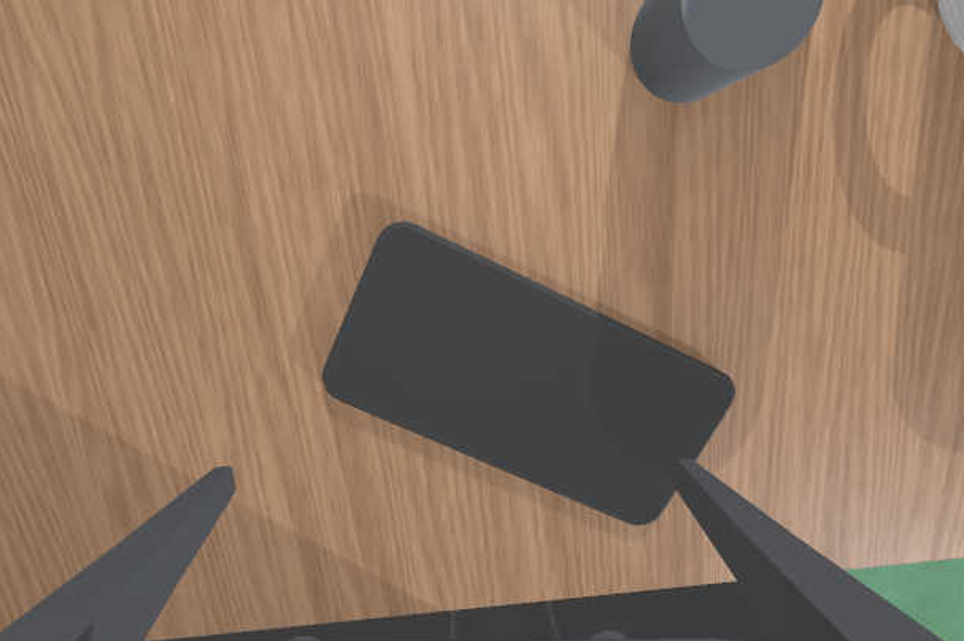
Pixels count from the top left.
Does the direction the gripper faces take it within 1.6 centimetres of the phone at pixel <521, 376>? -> Nope.
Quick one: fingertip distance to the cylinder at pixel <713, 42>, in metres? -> 0.139 metres.
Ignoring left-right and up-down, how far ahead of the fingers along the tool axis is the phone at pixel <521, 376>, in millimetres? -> 88 millimetres.
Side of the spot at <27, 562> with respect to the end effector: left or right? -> Left.
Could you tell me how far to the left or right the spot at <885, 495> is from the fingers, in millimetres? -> 192 millimetres right.
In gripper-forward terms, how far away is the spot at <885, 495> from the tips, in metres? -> 0.093 metres.
